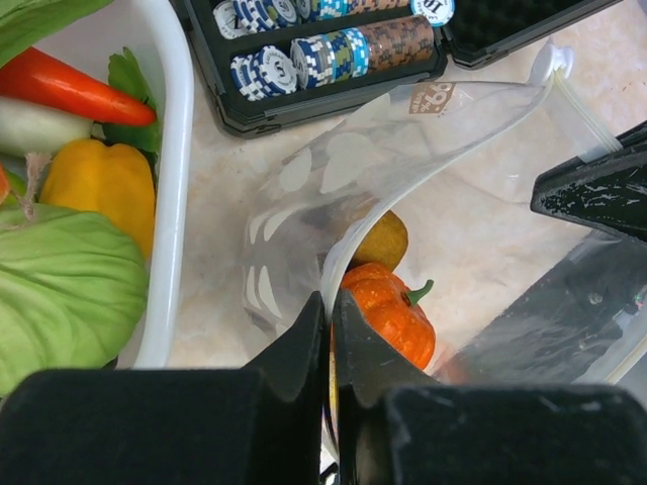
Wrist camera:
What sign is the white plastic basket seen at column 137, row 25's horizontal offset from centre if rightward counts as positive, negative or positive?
Negative

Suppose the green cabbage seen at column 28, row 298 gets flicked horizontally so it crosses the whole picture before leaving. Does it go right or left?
Right

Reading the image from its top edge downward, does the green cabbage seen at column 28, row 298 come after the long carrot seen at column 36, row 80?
Yes

